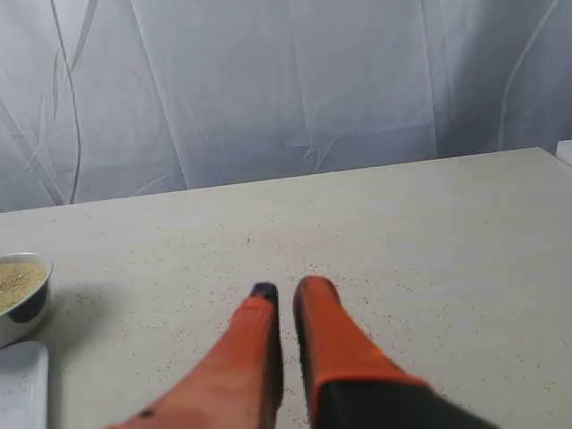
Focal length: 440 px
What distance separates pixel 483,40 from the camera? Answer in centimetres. About 70.7 cm.
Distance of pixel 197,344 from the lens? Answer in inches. About 15.7 in.
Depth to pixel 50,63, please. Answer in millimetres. About 747 mm.
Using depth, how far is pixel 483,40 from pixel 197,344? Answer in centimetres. About 63.1 cm.
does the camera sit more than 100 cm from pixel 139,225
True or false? False.
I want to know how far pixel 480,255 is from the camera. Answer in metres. About 0.460 m.
